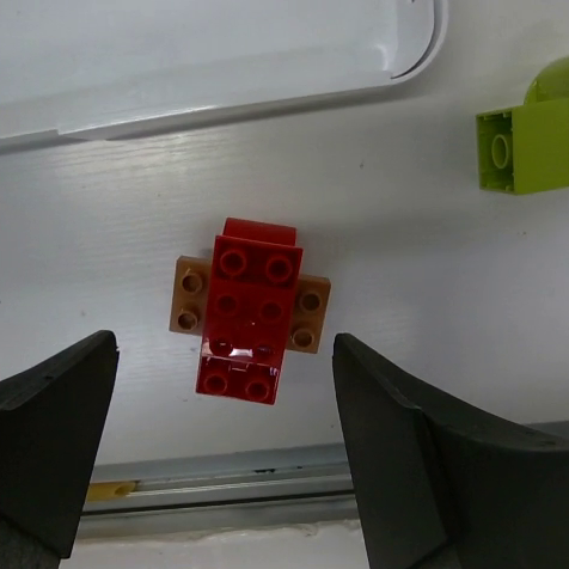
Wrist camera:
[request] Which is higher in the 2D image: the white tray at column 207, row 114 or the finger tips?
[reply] The white tray at column 207, row 114 is higher in the 2D image.
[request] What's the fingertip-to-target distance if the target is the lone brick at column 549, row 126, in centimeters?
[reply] Looks like 13.9 centimeters.
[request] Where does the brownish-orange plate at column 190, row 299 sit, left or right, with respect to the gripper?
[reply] The answer is left.
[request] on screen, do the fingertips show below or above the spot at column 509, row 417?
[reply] In the picture, the fingertips are above the spot at column 509, row 417.
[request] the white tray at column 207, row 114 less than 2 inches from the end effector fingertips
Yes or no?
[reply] No
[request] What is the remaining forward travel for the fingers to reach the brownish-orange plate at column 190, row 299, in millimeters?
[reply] 39 millimeters ahead.
